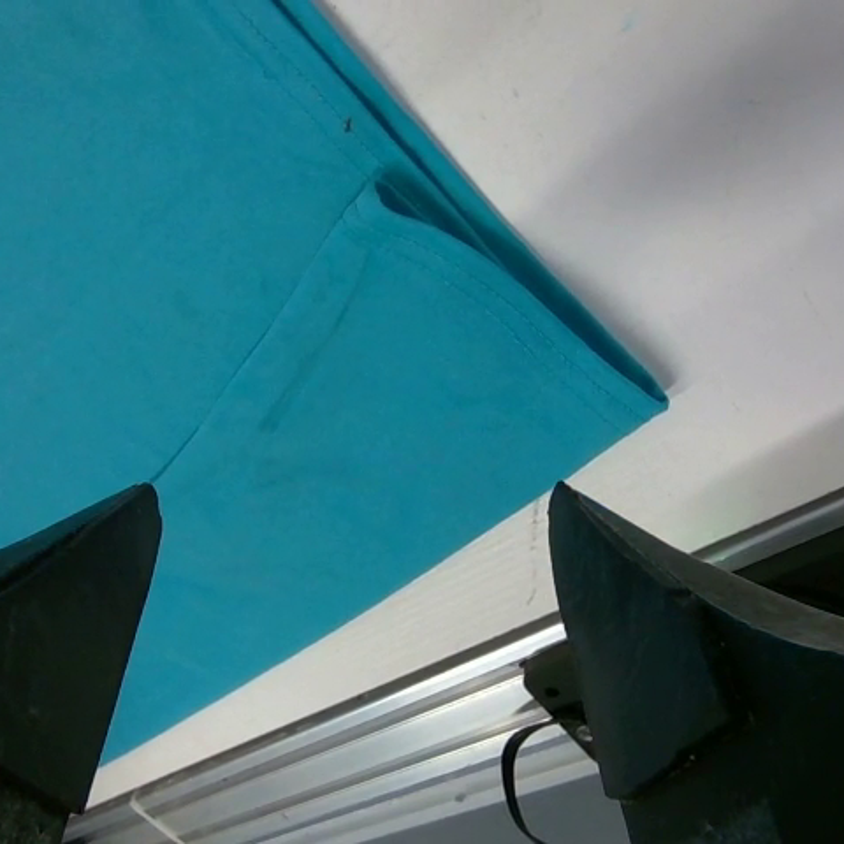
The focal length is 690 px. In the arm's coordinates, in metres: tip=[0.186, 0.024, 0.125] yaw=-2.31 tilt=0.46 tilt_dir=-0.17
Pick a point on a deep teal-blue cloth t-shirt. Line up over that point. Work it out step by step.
Deep teal-blue cloth t-shirt: pixel (123, 241)
Spot straight below the gripper: (445, 321)
Gap right in the picture ≈ -0.126 m
Gap up in the picture ≈ 0.021 m
Picture right, in the arm's axes = (cos(yaw), sin(yaw)) = (cos(-2.31), sin(-2.31)) = (-0.674, -0.739)
Picture up, in the arm's axes = (-sin(yaw), cos(yaw)) = (0.739, -0.674)
Move = gap right · picture right + gap up · picture up = -0.126 · (-0.674, -0.739) + 0.021 · (0.739, -0.674) = (0.100, 0.079) m
New position = tip + move = (0.186, 0.024) + (0.100, 0.079) = (0.286, 0.103) m
Length of the move = √(0.100² + 0.079²) = 0.127 m
Lined up already (within 0.02 m)? 0.127 ≥ 0.02, so no
